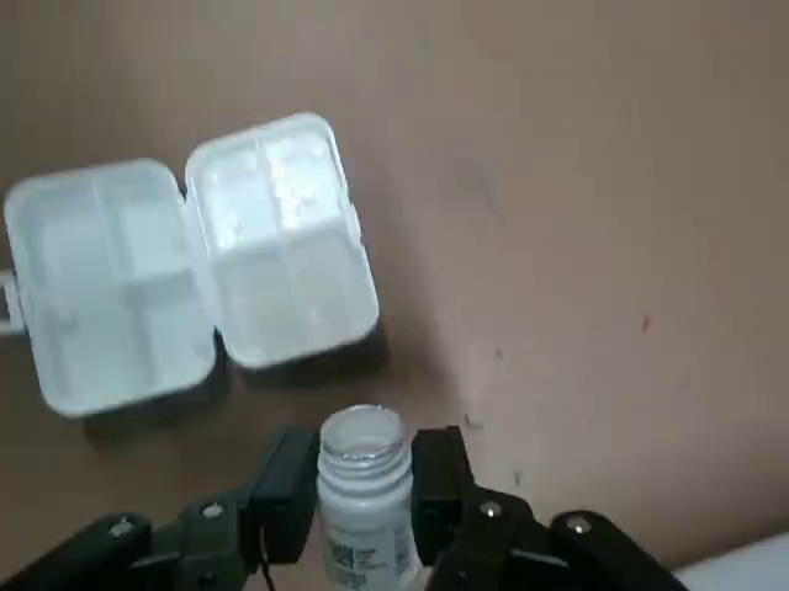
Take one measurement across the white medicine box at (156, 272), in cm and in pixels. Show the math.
Physical size: about 15.6 cm
Endpoints: (7, 309), (357, 224)
Size in the image = sqrt((357 - 7)^2 + (309 - 224)^2) = 360 px
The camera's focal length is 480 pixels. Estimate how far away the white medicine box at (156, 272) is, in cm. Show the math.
Depth = focal length * physical size / size in the image = 480 * 15.6 / 360 = 20.8 cm
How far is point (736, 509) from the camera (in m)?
0.237
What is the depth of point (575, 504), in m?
0.236
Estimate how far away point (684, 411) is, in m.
0.240
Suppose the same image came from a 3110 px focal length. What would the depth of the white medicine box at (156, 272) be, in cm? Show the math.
Depth = focal length * physical size / size in the image = 3110 * 15.6 / 360 = 134.8 cm
